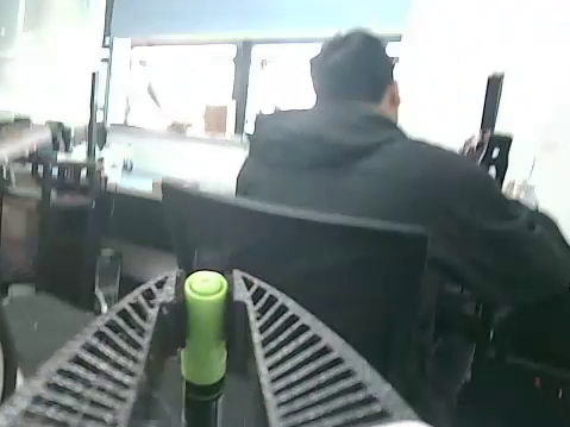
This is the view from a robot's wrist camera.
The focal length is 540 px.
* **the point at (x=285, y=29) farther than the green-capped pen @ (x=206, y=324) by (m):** 2.40
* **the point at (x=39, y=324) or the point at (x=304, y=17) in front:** point at (x=39, y=324)
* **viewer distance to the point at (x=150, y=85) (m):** 2.95
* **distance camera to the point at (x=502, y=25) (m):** 1.98
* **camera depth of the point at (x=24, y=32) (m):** 2.82
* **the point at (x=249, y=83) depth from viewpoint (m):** 2.64
